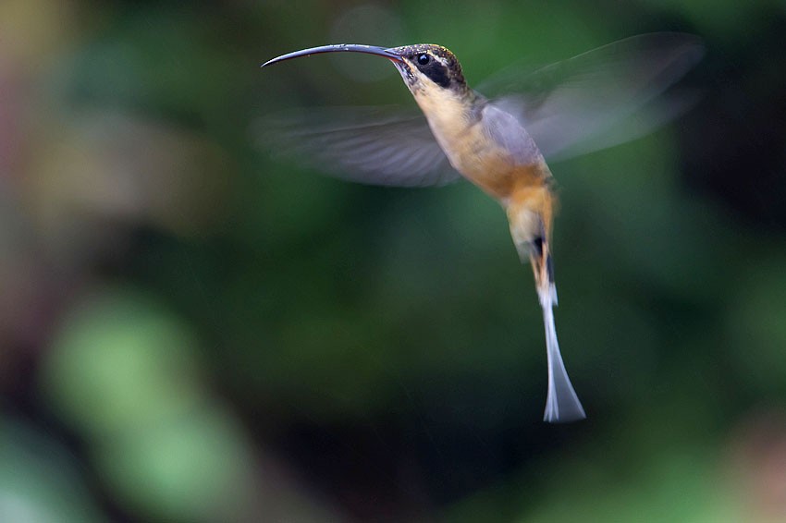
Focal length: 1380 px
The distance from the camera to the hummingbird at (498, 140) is 0.355 m.
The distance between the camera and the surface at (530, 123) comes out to 0.366 m.
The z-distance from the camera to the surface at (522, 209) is 0.382 m.
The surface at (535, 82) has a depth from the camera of 0.366 m.
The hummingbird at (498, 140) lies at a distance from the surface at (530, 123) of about 0.016 m.
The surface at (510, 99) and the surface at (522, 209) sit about 0.033 m from each other.
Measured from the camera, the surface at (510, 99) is 0.367 m away.
